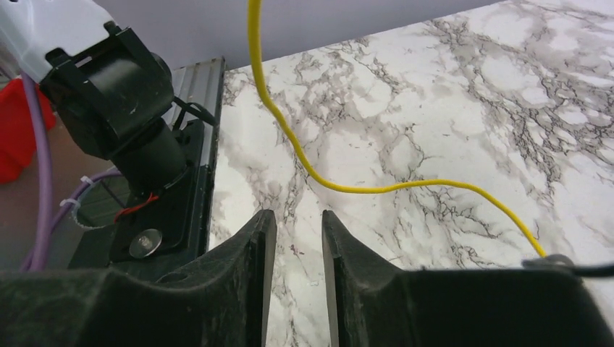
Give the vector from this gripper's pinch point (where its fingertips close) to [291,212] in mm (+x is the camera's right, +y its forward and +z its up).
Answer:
(-10, 135, -14)

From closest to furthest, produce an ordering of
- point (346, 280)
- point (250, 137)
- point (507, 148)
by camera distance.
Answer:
point (346, 280) < point (507, 148) < point (250, 137)

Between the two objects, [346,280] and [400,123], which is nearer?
[346,280]

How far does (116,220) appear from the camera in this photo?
1.027ft

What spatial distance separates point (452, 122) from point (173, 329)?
0.335 meters

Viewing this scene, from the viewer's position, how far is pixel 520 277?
33mm

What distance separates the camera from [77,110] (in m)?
0.229

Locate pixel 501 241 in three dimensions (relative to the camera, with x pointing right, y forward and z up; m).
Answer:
(0.140, 0.227, -0.048)

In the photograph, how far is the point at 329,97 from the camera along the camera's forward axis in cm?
40.2

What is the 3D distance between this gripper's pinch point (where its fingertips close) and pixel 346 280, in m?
0.085

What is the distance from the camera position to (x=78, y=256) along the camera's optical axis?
0.290 metres

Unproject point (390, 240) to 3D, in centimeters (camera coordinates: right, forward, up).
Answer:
(6.4, 24.5, -5.1)

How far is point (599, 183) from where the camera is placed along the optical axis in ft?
0.799

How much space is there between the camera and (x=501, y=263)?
0.216m

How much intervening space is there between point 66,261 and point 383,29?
0.556 metres

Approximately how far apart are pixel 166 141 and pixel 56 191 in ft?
0.604

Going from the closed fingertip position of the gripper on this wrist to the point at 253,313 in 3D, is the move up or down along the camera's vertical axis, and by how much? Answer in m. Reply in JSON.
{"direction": "down", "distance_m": 0.022}

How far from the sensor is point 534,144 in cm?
28.4

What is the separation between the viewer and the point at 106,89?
230 mm

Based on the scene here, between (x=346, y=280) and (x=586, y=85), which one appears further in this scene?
(x=586, y=85)

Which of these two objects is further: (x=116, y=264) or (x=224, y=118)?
(x=224, y=118)

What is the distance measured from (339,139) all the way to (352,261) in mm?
267

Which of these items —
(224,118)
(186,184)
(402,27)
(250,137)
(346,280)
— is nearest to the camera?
(346,280)

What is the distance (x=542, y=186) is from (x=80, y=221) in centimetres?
43.8

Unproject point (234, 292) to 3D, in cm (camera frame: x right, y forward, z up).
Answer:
(-1.7, 7.1, -2.7)

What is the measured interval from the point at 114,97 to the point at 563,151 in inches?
14.66

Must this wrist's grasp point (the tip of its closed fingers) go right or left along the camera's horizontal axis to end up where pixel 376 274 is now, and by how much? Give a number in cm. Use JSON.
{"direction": "right", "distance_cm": 2.1}
